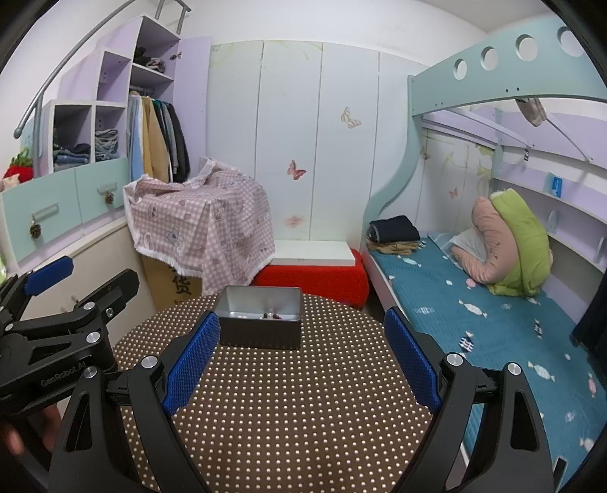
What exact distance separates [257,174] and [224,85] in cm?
70.4

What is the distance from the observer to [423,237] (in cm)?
168.4

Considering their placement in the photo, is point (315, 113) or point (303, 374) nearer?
point (303, 374)

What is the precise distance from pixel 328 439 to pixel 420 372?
246mm

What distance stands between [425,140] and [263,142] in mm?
1152

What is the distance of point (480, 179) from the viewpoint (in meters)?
1.447

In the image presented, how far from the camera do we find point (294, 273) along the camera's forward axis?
55.01 inches

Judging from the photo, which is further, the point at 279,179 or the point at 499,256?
the point at 279,179

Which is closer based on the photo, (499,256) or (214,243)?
(214,243)

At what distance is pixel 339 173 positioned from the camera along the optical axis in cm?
152.3

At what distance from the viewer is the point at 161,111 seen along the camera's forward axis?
40.78 inches

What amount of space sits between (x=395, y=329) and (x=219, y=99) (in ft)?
5.638

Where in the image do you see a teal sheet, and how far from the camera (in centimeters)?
[474, 303], 91.9 centimeters

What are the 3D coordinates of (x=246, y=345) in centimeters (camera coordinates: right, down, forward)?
(-9.1, 15.8, 37.3)

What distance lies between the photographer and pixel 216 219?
885 millimetres

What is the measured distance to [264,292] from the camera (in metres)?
0.435

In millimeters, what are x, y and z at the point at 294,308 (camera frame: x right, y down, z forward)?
(-9, 109, 453)

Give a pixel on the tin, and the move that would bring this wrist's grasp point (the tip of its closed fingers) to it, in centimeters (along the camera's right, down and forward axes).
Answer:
[260,335], offset (-6.5, 9.7, 23.2)

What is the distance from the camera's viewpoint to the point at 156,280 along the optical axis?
101.8cm
